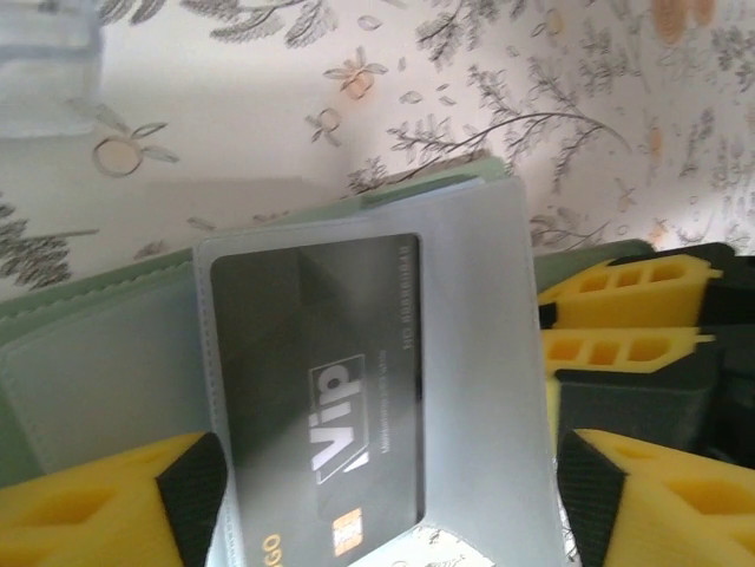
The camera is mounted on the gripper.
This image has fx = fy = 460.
the grey credit card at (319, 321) horizontal side vs hand - Left.
end effector to the grey credit card axial - 0.030 m.
the grey credit card vertical displacement from gripper boresight, wrist camera - Up by 0.013 m.
